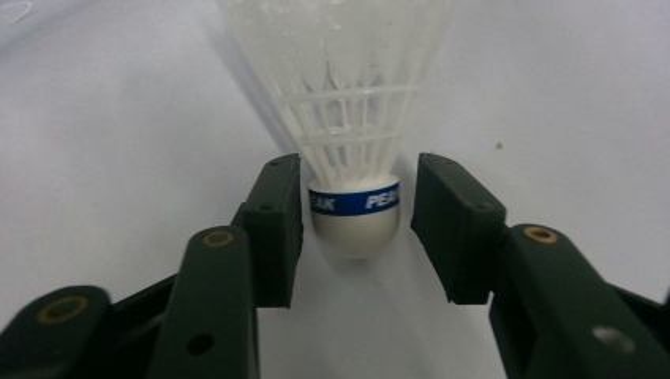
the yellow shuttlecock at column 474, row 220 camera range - Not in view
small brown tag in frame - No
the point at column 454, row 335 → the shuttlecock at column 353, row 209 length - 64 millimeters
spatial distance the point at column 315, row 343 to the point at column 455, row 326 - 48 millimeters
